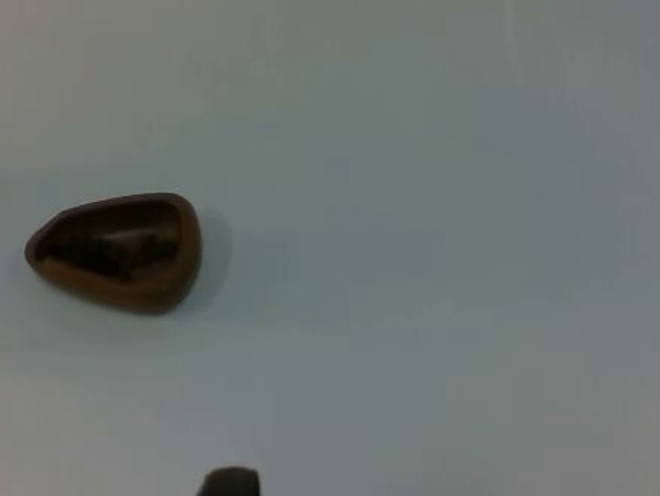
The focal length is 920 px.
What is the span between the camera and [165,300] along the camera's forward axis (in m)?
0.479

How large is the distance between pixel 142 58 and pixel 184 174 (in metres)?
0.125

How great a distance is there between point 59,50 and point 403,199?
0.279 meters

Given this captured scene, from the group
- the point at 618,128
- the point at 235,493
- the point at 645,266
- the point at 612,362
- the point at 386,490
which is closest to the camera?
the point at 235,493

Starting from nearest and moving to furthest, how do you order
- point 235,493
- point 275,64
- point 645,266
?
point 235,493, point 645,266, point 275,64

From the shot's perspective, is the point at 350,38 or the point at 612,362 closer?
the point at 612,362

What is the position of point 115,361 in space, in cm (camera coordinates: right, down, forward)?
(-11.0, 5.8, 46.7)

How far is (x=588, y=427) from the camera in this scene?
1.424 ft

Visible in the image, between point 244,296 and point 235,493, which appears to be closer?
point 235,493

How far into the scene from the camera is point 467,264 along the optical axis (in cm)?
50.5

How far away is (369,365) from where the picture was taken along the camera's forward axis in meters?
0.461

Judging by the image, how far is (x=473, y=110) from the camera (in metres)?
0.593

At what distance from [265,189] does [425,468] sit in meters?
0.205

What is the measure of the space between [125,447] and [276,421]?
73mm

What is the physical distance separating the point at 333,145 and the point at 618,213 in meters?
0.173

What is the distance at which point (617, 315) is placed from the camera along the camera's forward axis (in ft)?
1.570

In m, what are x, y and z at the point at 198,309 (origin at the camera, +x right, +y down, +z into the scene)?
(-0.071, 0.033, 0.489)

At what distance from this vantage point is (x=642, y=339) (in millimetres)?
468

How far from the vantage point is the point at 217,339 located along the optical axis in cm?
47.4

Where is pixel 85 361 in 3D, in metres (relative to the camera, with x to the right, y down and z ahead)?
(-0.126, 0.058, 0.467)

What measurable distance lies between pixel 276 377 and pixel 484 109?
9.46 inches

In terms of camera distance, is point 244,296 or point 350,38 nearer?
point 244,296

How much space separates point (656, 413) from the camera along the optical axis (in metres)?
0.438
